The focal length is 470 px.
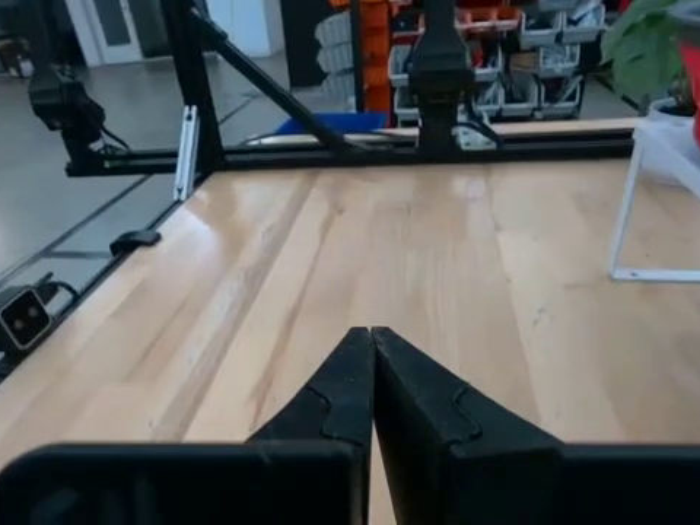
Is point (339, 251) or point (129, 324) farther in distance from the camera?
point (339, 251)

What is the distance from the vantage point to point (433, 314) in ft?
1.350

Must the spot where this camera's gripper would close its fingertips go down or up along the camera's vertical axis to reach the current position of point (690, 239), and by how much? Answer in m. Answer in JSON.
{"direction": "up", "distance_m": 0.041}

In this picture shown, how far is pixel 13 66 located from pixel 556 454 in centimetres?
686.7

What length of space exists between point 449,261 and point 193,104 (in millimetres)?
473

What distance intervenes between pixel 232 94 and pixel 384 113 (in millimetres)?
2590

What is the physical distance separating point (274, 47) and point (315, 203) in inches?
204.50

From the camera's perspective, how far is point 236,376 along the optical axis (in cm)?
36.3

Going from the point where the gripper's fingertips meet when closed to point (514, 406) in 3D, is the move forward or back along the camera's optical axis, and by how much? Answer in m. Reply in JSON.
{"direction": "forward", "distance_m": 0.212}

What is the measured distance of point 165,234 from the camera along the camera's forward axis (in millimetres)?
586

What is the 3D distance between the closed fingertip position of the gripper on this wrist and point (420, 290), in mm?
338

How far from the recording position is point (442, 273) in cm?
46.6

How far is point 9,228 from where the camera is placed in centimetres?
268.9

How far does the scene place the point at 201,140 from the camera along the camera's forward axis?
73.5cm

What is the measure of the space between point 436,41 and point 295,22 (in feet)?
14.283

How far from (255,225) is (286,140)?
0.953ft

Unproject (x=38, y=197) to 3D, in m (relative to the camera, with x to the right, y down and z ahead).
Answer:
(-2.121, -0.443, 3.071)

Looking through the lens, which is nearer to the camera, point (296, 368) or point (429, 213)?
point (296, 368)

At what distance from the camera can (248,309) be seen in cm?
43.7

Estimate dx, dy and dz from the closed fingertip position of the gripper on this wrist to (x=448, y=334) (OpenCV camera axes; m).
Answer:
(0.075, 0.039, 0.279)

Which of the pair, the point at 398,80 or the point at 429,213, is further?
the point at 398,80

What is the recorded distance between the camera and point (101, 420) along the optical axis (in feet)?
1.090

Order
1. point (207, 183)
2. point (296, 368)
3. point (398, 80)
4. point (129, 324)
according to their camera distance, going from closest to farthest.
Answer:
1. point (296, 368)
2. point (129, 324)
3. point (207, 183)
4. point (398, 80)

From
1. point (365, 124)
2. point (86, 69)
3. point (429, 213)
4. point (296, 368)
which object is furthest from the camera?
point (86, 69)

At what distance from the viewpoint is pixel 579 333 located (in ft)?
1.244

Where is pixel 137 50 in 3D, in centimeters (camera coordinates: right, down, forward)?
(-258.8, -258.9, 558.2)

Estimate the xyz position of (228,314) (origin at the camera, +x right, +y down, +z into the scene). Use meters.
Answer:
(-0.113, 0.048, 0.432)
